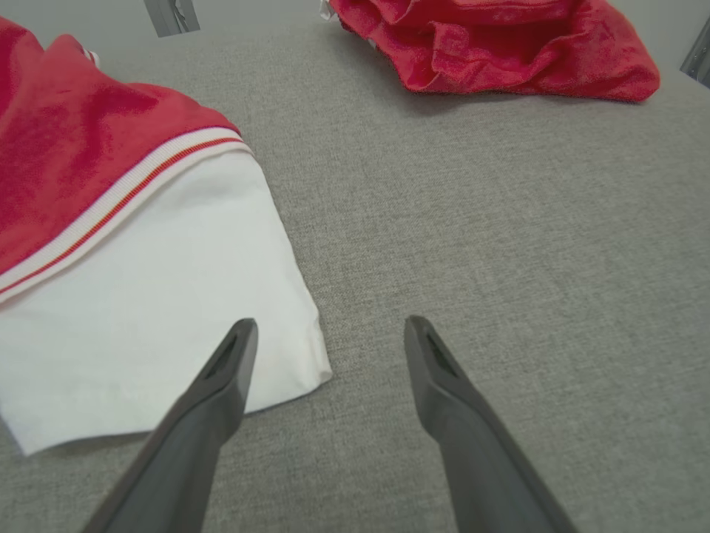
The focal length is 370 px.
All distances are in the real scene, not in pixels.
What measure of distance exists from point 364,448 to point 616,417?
7.8 centimetres

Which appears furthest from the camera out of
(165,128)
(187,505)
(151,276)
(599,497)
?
(165,128)

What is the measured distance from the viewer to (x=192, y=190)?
150 millimetres

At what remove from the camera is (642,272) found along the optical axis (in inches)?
5.78

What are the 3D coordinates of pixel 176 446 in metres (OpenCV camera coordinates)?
(-0.032, 0.032, 0.062)

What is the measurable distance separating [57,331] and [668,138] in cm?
29.7

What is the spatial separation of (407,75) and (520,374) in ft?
0.48

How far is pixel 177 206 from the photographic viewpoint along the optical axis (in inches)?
5.91

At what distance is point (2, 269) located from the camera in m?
0.13

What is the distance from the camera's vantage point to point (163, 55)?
256mm

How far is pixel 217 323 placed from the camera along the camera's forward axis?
0.400ft

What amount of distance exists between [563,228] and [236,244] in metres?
0.13

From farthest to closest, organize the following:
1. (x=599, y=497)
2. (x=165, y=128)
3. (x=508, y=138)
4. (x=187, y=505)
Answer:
1. (x=508, y=138)
2. (x=165, y=128)
3. (x=599, y=497)
4. (x=187, y=505)

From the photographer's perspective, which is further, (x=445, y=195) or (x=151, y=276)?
(x=445, y=195)

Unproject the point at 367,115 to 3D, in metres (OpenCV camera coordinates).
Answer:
(0.007, -0.079, 0.193)

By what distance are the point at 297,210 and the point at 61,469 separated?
11.8 centimetres

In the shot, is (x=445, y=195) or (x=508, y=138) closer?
(x=445, y=195)

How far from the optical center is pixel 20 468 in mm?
100

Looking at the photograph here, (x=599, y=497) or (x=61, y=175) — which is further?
(x=61, y=175)

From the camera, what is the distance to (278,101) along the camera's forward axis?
0.20 metres

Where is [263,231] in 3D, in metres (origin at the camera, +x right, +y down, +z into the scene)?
(-0.036, -0.014, 0.143)

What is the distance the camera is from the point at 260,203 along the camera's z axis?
15.2cm

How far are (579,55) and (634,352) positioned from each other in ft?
0.50
